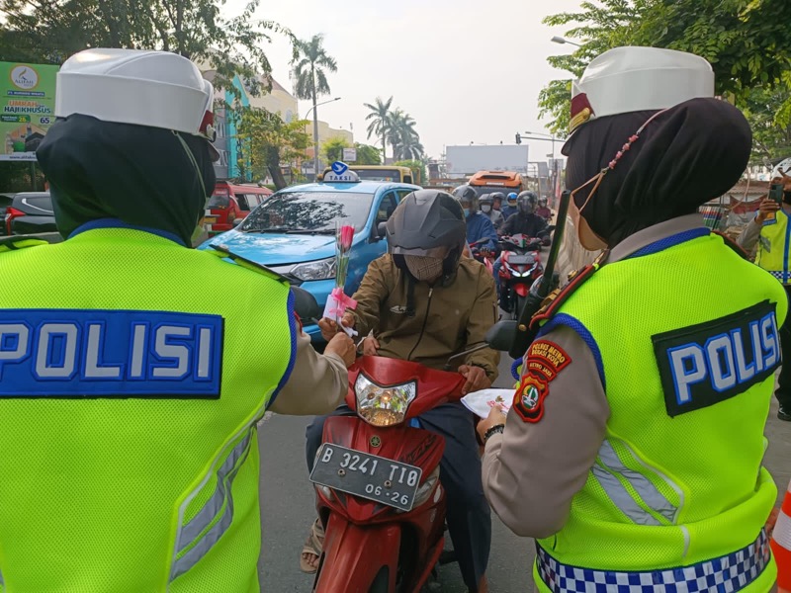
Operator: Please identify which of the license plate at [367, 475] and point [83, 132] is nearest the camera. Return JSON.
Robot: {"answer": "point [83, 132]"}
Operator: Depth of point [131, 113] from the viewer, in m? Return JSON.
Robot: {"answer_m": 1.7}
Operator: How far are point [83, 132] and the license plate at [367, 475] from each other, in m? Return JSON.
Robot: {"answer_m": 1.2}
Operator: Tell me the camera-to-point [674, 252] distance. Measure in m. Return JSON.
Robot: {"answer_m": 1.7}
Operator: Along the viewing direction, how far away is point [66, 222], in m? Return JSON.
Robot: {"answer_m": 1.8}
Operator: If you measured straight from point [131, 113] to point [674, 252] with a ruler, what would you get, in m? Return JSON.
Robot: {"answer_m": 1.0}
